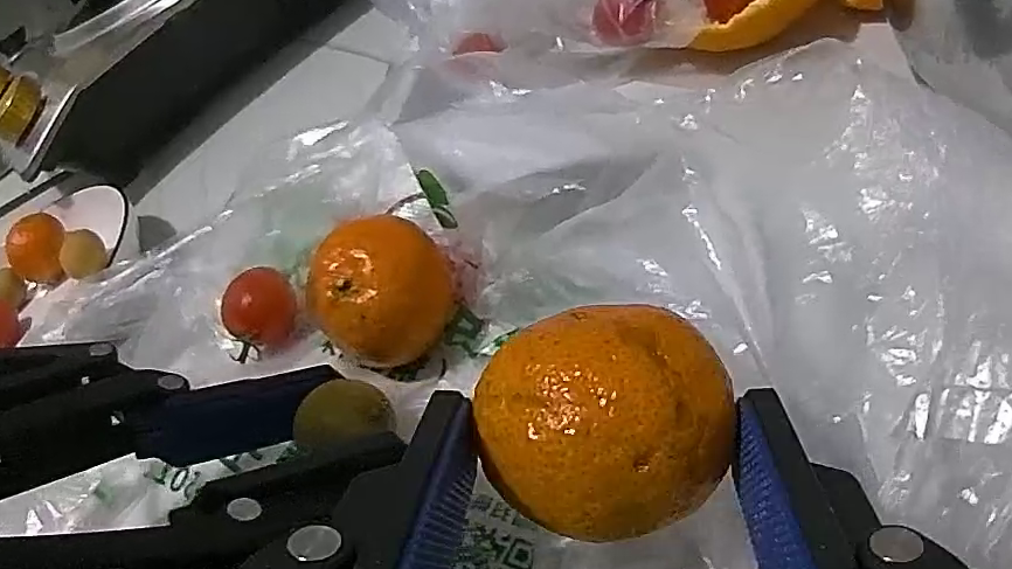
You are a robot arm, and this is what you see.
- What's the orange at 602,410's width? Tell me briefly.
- 0.042 m
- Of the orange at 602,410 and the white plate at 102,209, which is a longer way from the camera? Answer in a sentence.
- It's the white plate.
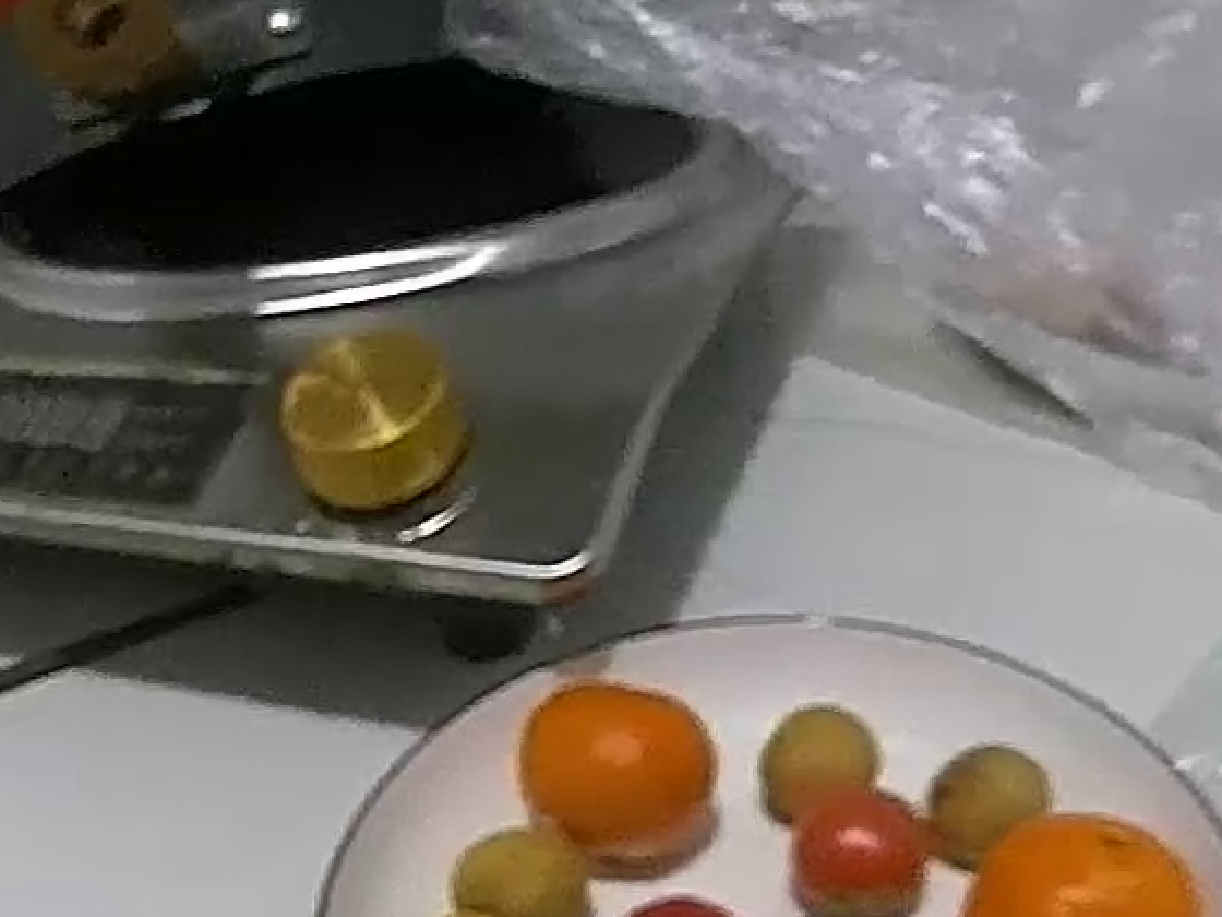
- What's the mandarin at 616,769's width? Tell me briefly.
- 0.040 m
